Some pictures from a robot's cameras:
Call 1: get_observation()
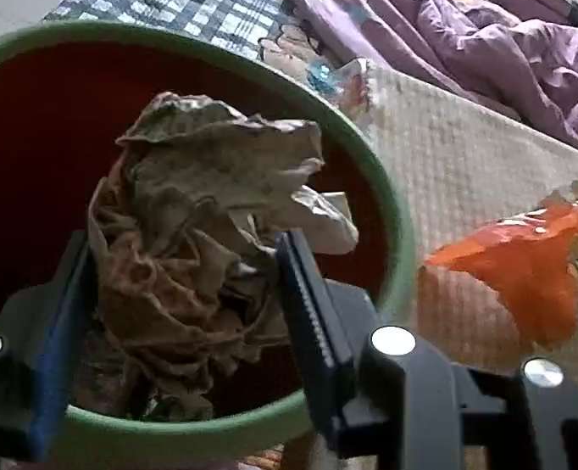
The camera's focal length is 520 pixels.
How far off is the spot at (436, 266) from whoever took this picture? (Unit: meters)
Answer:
0.33 metres.
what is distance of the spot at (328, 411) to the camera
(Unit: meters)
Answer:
0.08 metres.
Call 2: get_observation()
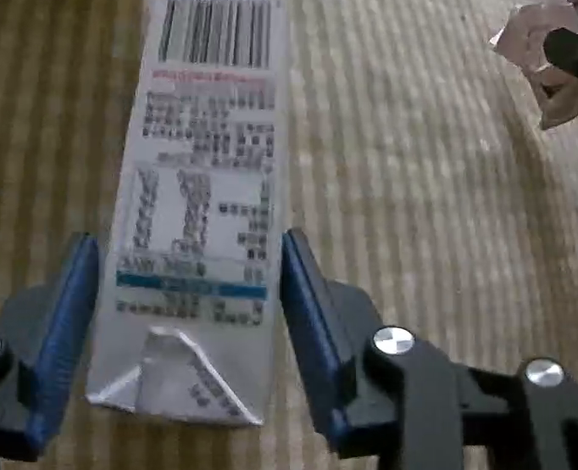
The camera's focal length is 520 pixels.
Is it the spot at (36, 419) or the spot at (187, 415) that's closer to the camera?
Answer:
The spot at (36, 419).
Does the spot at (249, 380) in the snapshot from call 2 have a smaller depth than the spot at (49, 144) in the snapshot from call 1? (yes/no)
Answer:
Yes.
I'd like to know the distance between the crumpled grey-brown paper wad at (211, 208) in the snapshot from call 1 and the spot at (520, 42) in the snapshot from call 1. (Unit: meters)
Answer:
1.24 metres.
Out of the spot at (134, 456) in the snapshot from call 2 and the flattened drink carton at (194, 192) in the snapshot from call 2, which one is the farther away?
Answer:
The spot at (134, 456) in the snapshot from call 2.
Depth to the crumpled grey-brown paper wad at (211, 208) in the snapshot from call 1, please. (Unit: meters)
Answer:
0.11 metres.
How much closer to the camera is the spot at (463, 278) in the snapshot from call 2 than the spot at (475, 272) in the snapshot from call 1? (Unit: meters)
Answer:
0.08 metres.
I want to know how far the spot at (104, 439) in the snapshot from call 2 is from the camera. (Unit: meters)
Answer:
0.14 metres.
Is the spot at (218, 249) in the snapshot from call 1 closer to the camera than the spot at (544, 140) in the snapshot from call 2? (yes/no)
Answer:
Yes.
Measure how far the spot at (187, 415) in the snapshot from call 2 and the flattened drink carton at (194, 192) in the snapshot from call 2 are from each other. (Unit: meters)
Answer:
0.05 metres.
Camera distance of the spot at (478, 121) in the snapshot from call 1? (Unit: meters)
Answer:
0.46 metres.
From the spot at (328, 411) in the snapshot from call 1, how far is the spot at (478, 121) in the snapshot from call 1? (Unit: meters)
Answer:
0.44 metres.
